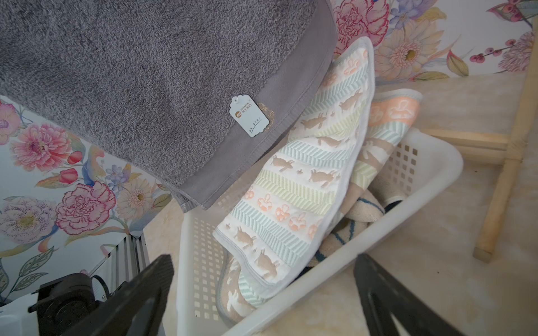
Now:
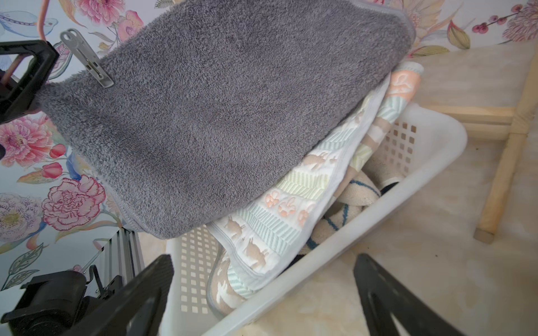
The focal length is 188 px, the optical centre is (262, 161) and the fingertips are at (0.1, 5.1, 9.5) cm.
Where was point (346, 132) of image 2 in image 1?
[350, 149]
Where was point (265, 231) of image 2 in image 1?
[276, 244]
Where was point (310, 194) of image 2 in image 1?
[320, 209]
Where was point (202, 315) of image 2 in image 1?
[213, 321]
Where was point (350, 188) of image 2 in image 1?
[357, 205]
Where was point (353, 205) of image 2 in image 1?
[359, 221]
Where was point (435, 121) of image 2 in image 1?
[434, 146]
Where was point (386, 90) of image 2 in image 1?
[389, 114]
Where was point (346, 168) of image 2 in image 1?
[348, 184]
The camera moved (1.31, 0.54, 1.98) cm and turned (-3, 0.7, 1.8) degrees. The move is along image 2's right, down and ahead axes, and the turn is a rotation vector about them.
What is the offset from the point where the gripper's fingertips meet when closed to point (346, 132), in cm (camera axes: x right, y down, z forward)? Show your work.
Same point in image 1: (350, 149)
Lens distortion: small
Without the rotation = (350, 149) rotated by (3, -0.7, -1.8) degrees = (347, 136)
Disparity in y = 136 − 132 = 4 px, too small to triangulate
Estimated depth ≈ 20.7 cm
Right of the camera ≈ 9.3 cm
Down from the camera ≈ -3.0 cm
Offset = (right, down, depth) − fingertips = (9.3, -3.0, 20.7) − (0.1, 5.1, 9.5) = (9.2, -8.1, 11.2) cm
Is that point where the fingertips would close? no
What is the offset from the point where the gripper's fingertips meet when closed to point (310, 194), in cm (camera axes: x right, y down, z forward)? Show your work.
Same point in image 1: (320, 209)
Lens distortion: small
Without the rotation = (320, 209) rotated by (3, -0.7, -1.8) degrees = (318, 197)
Disparity in x = 318 − 310 = 8 px, too small to triangulate
Estimated depth ≈ 20.6 cm
Right of the camera ≈ 5.3 cm
Down from the camera ≈ 3.4 cm
Offset = (right, down, depth) − fingertips = (5.3, 3.4, 20.6) − (0.1, 5.1, 9.5) = (5.2, -1.7, 11.1) cm
Is that point where the fingertips would close? no
